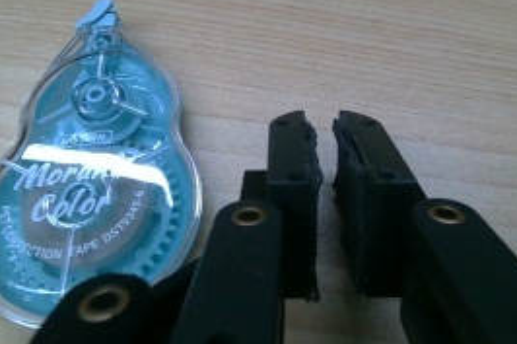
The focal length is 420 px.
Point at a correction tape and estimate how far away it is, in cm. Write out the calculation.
Pixel: (86, 208)
Endpoints: (30, 325), (162, 72)
Span in pixels = √((162 - 30)² + (325 - 72)²) = 285 px
Actual span ≈ 6.8 cm
Distance from the camera = focal length · actual span / span in pixels = 420 · 6.8 / 285 = 10.0 cm
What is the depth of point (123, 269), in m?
0.10
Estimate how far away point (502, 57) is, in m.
0.14
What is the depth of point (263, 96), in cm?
13.2
